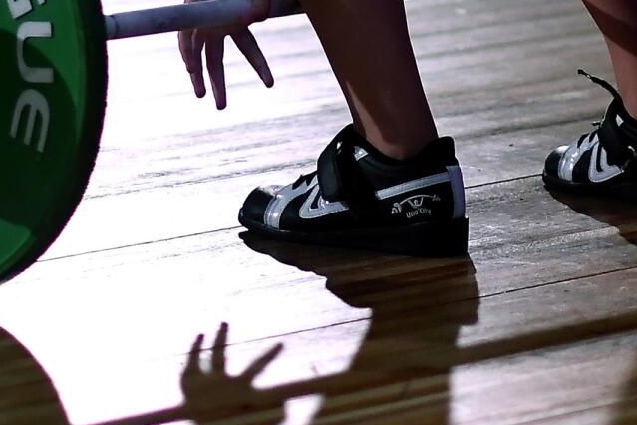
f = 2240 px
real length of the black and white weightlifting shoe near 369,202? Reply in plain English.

It measures roughly 0.8 ft.

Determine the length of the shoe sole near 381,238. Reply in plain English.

About 0.8 ft, I think.

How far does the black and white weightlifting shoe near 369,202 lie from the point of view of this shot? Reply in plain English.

The camera is 7.8 ft from the black and white weightlifting shoe near 369,202.

